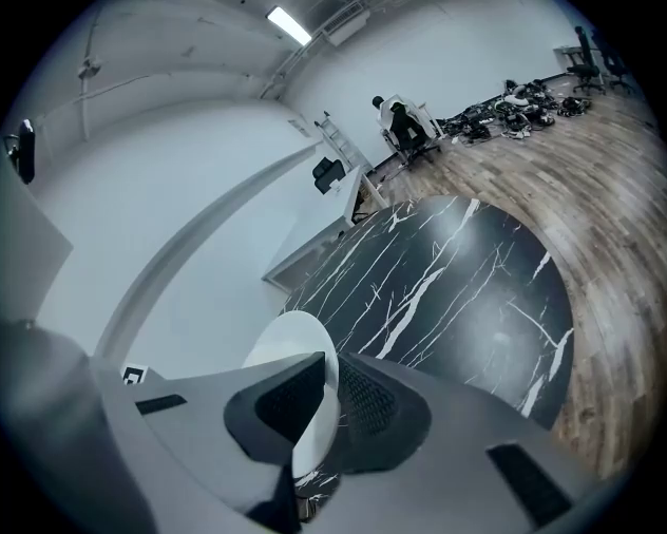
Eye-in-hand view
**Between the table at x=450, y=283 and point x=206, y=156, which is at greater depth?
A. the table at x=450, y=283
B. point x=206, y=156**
B

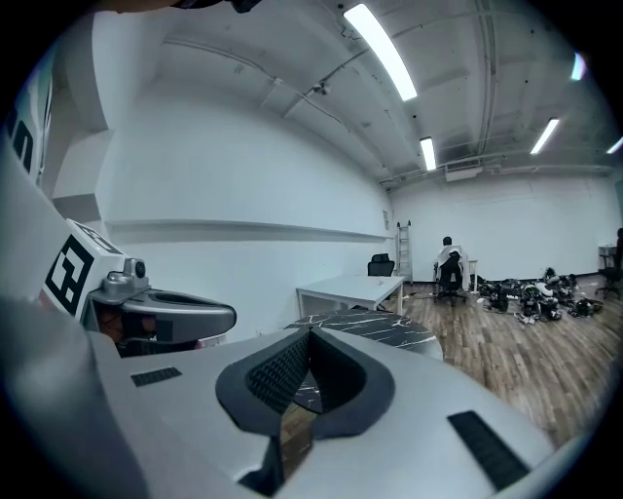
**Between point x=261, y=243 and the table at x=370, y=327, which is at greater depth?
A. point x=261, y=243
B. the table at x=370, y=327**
A

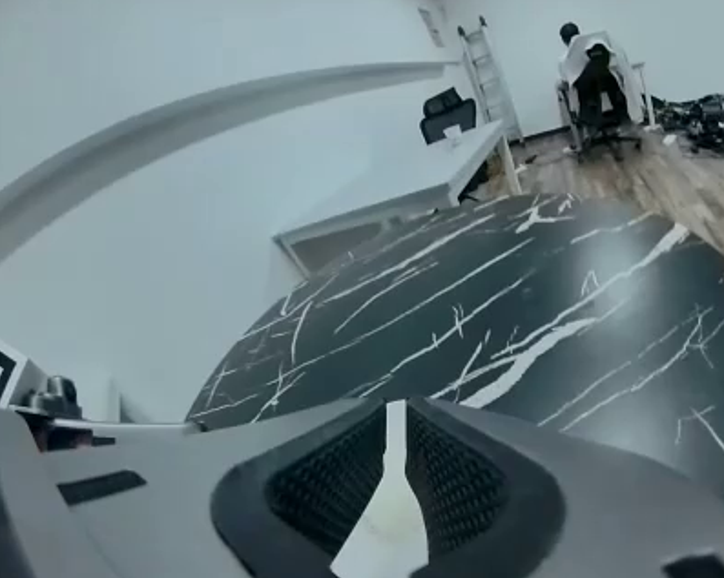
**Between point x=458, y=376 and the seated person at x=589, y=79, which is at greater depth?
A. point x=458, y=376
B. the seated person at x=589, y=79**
B

